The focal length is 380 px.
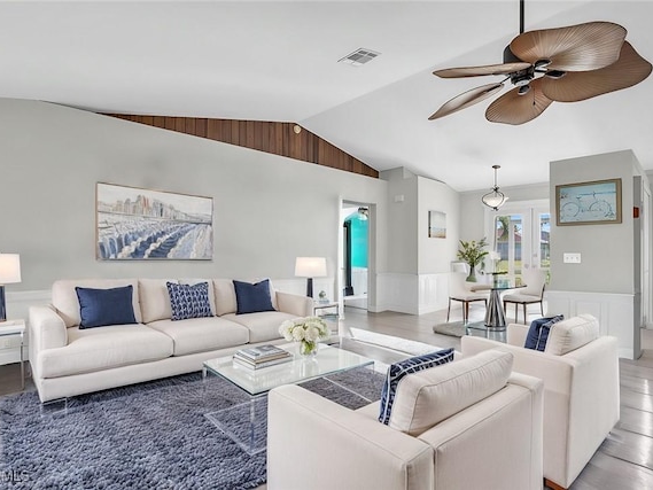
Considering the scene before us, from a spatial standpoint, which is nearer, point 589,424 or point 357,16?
point 589,424

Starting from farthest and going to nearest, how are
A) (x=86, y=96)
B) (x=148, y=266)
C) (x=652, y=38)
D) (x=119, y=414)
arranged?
(x=148, y=266), (x=86, y=96), (x=652, y=38), (x=119, y=414)

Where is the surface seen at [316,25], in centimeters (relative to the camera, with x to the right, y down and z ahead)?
(-8, -163, 282)

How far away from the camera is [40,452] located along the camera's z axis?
7.01 ft

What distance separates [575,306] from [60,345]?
5411mm

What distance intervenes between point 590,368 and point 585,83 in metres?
1.63

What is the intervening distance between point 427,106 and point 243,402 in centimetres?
401

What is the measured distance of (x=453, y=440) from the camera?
1.23 metres

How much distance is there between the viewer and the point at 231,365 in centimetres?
275

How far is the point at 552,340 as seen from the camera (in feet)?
7.05

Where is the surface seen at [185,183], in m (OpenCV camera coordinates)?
(-1.81, -0.79, 4.81)

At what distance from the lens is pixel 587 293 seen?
464cm

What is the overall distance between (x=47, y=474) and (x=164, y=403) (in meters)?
0.95

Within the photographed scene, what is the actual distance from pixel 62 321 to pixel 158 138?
2563mm

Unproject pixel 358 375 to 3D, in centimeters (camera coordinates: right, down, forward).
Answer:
(30, 123, 357)

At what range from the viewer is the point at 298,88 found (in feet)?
13.6

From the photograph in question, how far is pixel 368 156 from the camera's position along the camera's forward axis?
686cm

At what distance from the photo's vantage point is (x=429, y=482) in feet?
3.68

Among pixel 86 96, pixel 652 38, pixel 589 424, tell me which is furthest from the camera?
pixel 86 96

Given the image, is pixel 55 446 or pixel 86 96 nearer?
pixel 55 446

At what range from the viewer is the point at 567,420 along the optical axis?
1904 mm

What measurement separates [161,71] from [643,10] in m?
3.86
